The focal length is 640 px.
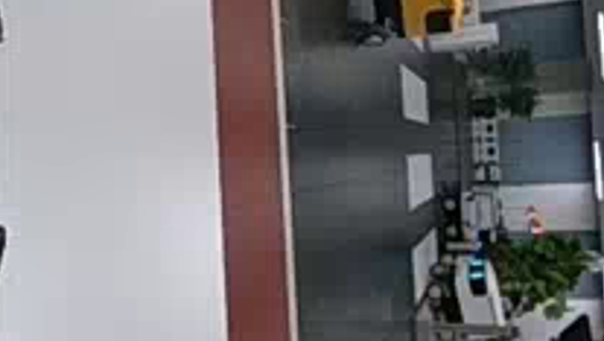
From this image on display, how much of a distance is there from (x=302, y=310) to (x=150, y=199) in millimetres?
3010

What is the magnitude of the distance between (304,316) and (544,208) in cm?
1279.9

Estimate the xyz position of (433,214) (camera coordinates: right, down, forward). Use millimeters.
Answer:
(1592, 531, 8165)

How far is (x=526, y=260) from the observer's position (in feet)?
28.882

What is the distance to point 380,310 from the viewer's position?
4.969 meters

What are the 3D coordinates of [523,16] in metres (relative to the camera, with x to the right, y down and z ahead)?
(4.851, -3.450, 14.478)

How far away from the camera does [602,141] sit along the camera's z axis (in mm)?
12907

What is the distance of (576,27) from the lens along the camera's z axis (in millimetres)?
14237

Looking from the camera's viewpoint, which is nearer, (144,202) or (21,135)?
(21,135)

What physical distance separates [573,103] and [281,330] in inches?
520.09

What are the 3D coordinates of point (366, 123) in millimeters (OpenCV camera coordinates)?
(470, -362, 4920)

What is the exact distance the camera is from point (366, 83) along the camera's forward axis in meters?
5.001

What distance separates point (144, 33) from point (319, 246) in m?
3.306

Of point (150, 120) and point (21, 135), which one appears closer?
point (21, 135)

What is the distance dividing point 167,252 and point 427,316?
6.642m

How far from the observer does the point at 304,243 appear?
333.8cm

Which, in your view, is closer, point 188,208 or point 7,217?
point 7,217

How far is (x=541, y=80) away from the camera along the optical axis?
48.050 ft

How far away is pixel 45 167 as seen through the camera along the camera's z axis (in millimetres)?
251

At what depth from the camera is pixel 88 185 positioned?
0.279 m

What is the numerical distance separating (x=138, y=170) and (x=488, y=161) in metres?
15.460
